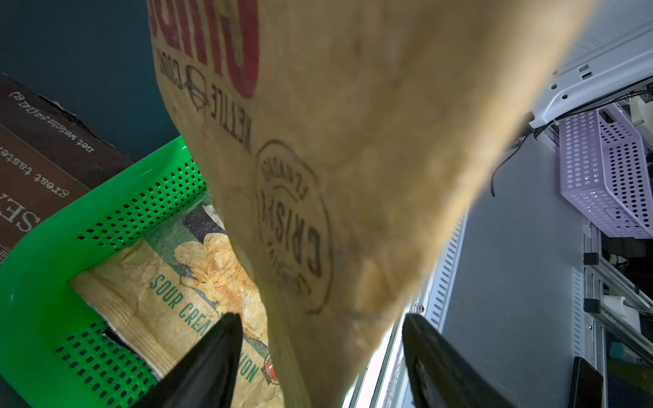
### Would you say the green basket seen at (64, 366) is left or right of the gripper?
Relative to the end effector, the green basket falls on the left.

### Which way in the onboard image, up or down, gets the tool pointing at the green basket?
In my own camera frame, to point at the green basket I have to go down.

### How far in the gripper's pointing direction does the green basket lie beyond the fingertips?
In the pointing direction, the distance still to close between the jaws and the green basket is 29 mm.

